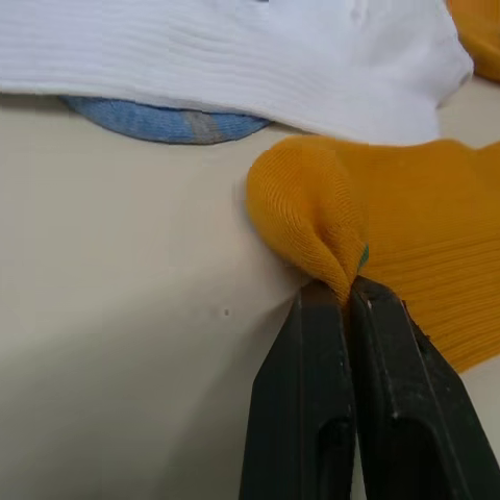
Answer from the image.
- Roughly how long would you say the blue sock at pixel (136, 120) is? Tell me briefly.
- 47 mm.
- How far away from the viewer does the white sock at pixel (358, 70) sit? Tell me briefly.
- 166 mm from the camera.
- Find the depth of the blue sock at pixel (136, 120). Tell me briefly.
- 112 mm from the camera.
